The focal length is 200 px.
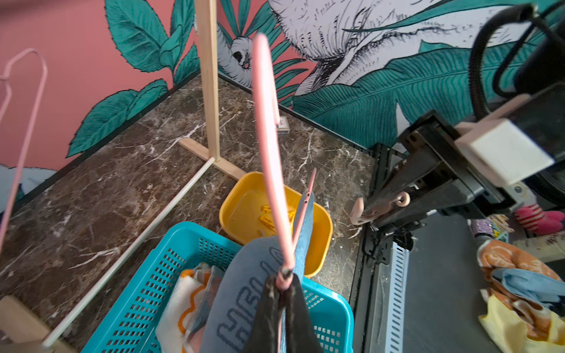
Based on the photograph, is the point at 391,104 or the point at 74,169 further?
the point at 391,104

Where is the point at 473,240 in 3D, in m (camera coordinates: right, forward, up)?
(0.596, 0.598, -0.197)

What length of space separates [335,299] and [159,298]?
0.308 m

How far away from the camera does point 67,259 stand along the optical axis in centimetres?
37.7

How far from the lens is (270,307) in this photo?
0.072 meters

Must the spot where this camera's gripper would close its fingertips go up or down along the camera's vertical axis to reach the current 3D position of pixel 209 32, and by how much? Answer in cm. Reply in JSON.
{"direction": "up", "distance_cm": 24.3}

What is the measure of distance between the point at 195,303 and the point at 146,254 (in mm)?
159

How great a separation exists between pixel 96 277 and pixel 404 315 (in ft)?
2.134

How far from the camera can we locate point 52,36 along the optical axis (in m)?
0.377

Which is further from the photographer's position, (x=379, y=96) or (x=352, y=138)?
(x=352, y=138)

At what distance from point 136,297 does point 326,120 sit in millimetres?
724

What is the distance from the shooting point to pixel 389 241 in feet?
1.763

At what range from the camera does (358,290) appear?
465 mm

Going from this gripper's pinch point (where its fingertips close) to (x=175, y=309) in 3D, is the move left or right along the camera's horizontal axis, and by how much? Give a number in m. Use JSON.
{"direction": "left", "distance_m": 0.167}

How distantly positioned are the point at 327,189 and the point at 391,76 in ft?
1.208

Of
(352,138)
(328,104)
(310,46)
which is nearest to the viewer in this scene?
(310,46)

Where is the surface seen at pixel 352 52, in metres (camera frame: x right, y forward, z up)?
(0.222, 0.586, 0.331)

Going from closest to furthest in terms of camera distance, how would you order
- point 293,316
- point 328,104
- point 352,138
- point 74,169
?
point 293,316
point 74,169
point 328,104
point 352,138

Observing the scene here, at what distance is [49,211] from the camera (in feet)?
1.346

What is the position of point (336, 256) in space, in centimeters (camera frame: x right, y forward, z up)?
(14.6, 49.3, -19.8)

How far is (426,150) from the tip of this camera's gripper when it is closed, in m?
0.172

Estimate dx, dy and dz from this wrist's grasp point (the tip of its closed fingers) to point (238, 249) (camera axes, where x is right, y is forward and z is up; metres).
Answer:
(-0.070, 0.254, -0.080)

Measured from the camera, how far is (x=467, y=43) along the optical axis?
47.4cm

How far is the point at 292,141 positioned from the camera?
0.660 metres

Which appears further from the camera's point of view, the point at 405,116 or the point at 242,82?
the point at 242,82

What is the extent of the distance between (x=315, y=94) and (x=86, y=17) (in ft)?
2.043

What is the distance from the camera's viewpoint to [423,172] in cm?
17.8
